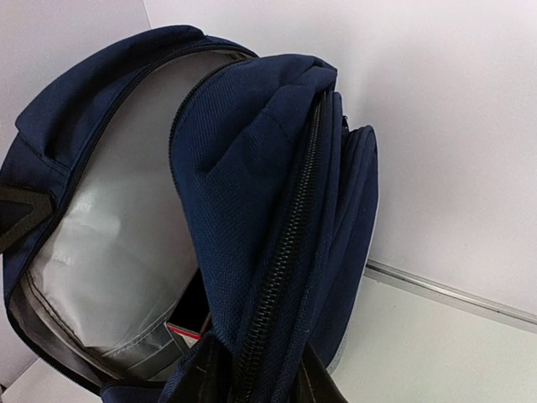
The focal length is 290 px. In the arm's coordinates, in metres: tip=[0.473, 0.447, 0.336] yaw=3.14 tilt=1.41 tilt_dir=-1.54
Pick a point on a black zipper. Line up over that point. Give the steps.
Black zipper: pixel (284, 259)
Going straight down, the gripper lands at: (268, 346)
Offset right in the picture ≈ 0.011 m
Offset up in the picture ≈ 0.014 m
Picture right, in the arm's axes = (cos(yaw), sin(yaw)) = (cos(3.14), sin(3.14)) = (-1.000, 0.002)
Picture up, in the arm's axes = (-sin(yaw), cos(yaw)) = (-0.002, -1.000)
Move = offset right · picture right + offset up · picture up = 0.011 · (-1.000, 0.002) + 0.014 · (-0.002, -1.000) = (-0.011, -0.014) m
Target = tip + move = (0.473, 0.447) + (-0.011, -0.014) = (0.462, 0.433) m
Length of the move = √((-0.011)² + (-0.014)²) = 0.018 m
Lined up to begin with (within 0.02 m)? 0.018 < 0.02, so yes
